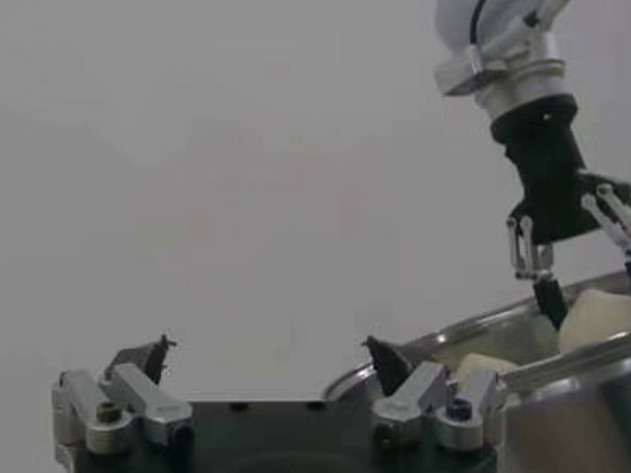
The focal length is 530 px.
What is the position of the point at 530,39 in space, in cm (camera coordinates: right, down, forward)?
(16.2, -15.1, 42.7)

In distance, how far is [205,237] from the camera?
0.660 metres

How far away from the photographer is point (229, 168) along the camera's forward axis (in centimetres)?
68.5

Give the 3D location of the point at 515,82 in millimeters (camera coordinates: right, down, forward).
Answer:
(156, -122, 442)

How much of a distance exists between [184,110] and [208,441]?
1.947 ft

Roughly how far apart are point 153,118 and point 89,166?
4.11 inches

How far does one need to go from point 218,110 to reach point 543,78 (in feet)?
1.316

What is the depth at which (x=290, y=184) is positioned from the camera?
70.6 centimetres

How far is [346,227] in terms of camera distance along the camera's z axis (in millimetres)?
717

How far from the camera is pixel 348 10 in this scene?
77.4cm

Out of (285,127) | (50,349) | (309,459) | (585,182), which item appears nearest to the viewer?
(309,459)

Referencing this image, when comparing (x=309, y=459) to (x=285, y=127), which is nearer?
(x=309, y=459)

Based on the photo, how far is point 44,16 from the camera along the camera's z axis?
25.17 inches

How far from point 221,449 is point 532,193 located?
38.5 cm

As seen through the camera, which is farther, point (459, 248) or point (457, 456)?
point (459, 248)

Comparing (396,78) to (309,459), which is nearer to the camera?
(309,459)

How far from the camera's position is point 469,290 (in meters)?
0.747

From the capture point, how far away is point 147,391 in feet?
0.522

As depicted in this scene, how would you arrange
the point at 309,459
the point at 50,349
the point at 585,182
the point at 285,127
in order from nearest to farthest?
the point at 309,459 → the point at 585,182 → the point at 50,349 → the point at 285,127

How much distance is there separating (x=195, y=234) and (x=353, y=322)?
0.232m

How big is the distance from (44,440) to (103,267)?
20.7 cm

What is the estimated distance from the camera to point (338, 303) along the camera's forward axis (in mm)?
697

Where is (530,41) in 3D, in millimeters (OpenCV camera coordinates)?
(162, -150, 428)
